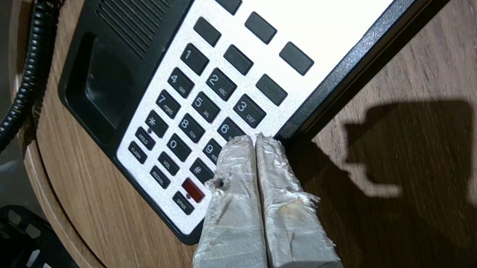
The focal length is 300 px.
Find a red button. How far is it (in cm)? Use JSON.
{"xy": [190, 187], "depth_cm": 17.7}
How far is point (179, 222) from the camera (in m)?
0.19
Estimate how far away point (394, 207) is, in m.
0.17
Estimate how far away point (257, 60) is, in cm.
13.9
